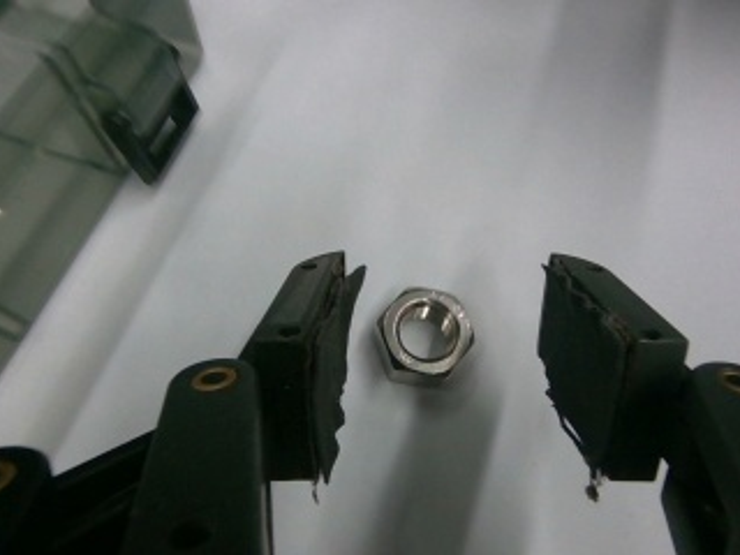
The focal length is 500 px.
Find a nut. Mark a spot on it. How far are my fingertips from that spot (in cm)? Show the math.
Where the fingertips would meet: at (442, 311), depth: about 11.4 cm
Nut: at (422, 306), depth: about 11.8 cm
Forward = object depth - fingertip depth = 11.8 - 11.4 = 0.4 cm
Right of the fingertips: about -0.4 cm
Down from the fingertips: about -0.1 cm
Straight-line distance = sqrt(forward^2 + right^2 + down^2) = sqrt(0.4^2 + (-0.4)^2 + (-0.1)^2) = 0.6 cm
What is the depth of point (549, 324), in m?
0.096
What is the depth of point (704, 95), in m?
0.170
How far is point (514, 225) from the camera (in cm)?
14.1
